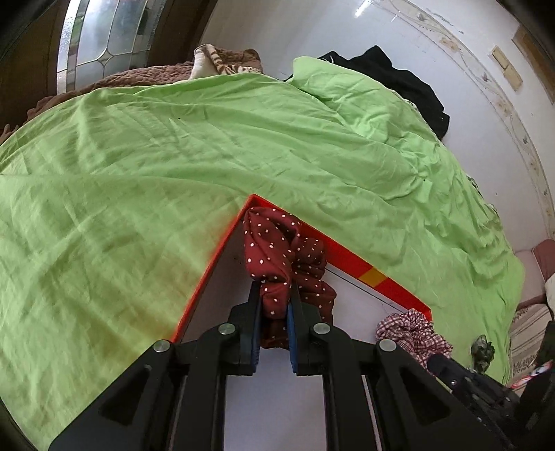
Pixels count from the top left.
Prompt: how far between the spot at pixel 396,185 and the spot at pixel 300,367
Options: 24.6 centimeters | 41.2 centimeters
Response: 41.2 centimeters

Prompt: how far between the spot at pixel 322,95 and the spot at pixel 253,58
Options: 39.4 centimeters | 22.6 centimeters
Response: 22.6 centimeters

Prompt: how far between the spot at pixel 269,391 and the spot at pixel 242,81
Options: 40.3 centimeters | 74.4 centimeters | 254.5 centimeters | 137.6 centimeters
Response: 40.3 centimeters

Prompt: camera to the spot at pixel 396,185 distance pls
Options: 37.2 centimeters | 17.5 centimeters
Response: 37.2 centimeters

